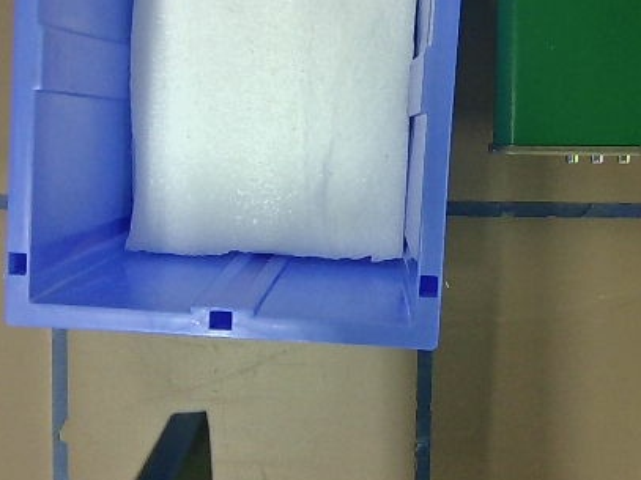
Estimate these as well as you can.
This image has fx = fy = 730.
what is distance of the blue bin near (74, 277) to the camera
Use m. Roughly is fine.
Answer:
0.37
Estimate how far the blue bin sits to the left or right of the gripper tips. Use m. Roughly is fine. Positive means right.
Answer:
-0.17
